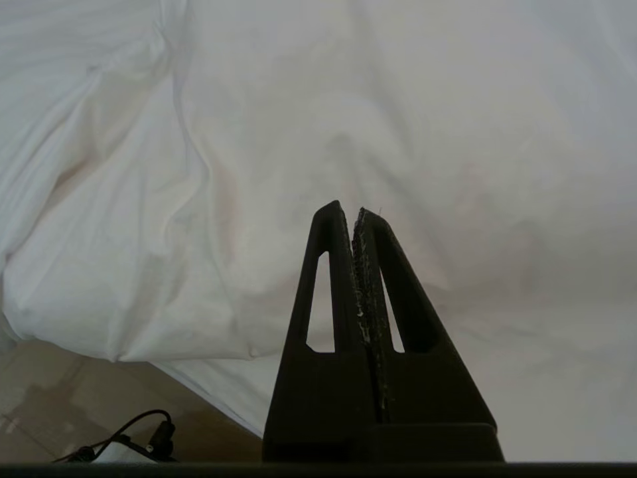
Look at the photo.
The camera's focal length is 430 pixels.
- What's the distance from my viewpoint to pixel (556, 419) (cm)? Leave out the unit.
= 33.6
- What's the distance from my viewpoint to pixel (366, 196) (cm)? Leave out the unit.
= 28.2
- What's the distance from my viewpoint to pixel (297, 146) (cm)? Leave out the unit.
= 29.5
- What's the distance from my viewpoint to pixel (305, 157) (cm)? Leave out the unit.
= 29.3
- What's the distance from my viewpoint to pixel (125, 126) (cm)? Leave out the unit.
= 38.2
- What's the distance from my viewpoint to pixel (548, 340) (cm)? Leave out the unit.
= 36.3
